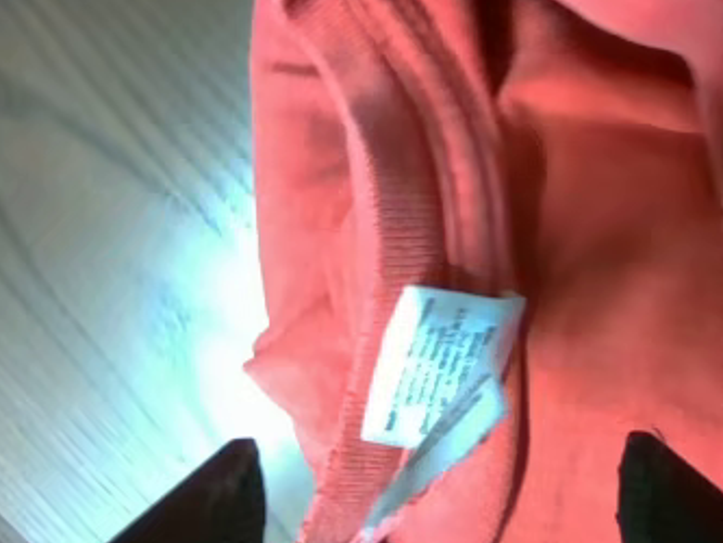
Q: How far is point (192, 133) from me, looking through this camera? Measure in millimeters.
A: 242 mm
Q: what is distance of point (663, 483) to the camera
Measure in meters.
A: 0.077 m
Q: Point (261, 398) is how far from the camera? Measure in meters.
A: 0.265 m
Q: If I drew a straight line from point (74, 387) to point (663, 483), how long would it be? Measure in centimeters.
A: 26.3 cm
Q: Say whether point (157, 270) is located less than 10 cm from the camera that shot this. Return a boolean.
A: false
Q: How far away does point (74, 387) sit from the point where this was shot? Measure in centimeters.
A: 29.5 cm
